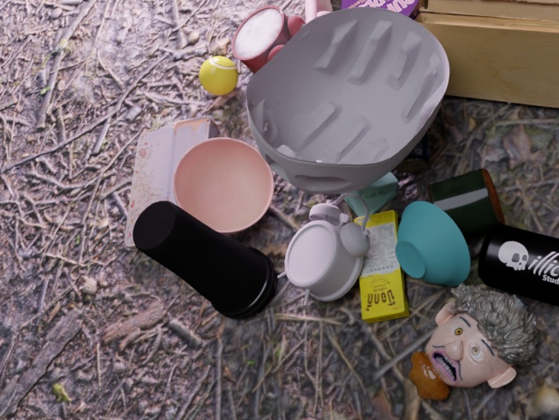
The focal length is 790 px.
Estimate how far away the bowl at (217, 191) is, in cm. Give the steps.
Edges: (173, 185), (274, 185)
Physical size across the line of sight ≈ 15.3 cm
Size in the image = 274 − 173 = 101 px
Depth = focal length × physical size ÷ size in the image = 790 × 15.3 ÷ 101 = 119.7 cm
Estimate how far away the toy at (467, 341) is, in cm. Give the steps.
Edges: (413, 353), (536, 353)
Physical size across the line of sight ≈ 15.1 cm
Size in the image = 536 − 413 = 123 px
Depth = focal length × physical size ÷ size in the image = 790 × 15.1 ÷ 123 = 97.0 cm
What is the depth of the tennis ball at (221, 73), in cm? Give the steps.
Edges: (218, 55), (218, 96)
Physical size across the line of sight ≈ 6.8 cm
Size in the image = 96 − 55 = 41 px
Depth = focal length × physical size ÷ size in the image = 790 × 6.8 ÷ 41 = 131.0 cm
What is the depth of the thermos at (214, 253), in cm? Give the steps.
Edges: (145, 208), (268, 304)
Physical size across the line of sight ≈ 21.4 cm
Size in the image = √((268 − 145)² + (304 − 208)²) = 156 px
Depth = focal length × physical size ÷ size in the image = 790 × 21.4 ÷ 156 = 108.4 cm
